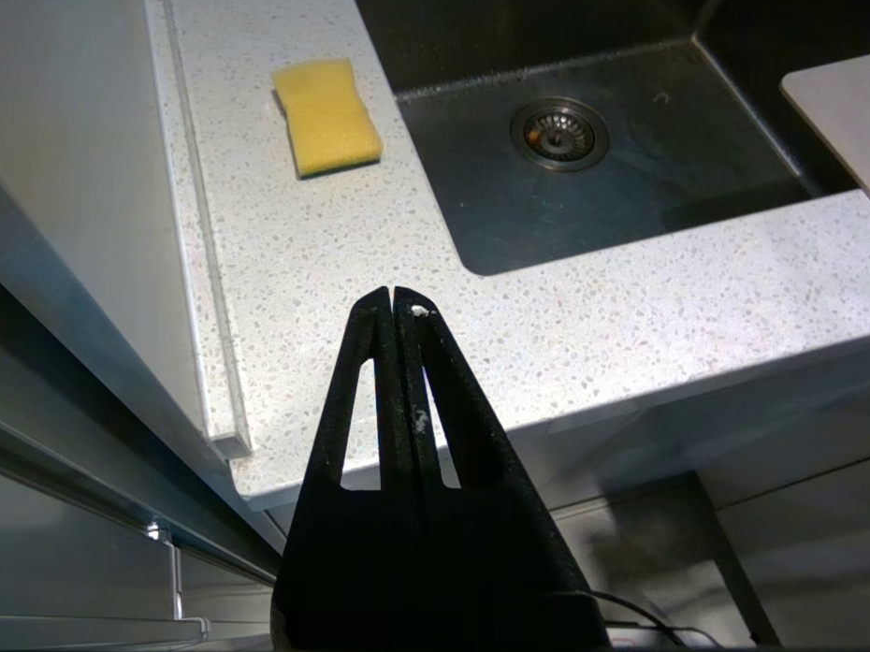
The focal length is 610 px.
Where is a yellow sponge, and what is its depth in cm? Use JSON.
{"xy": [332, 133], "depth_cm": 41.6}
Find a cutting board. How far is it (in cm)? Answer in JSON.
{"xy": [869, 97], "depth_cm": 46.5}
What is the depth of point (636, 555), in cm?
111.7
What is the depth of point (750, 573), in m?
1.011
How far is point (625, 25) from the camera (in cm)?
76.1
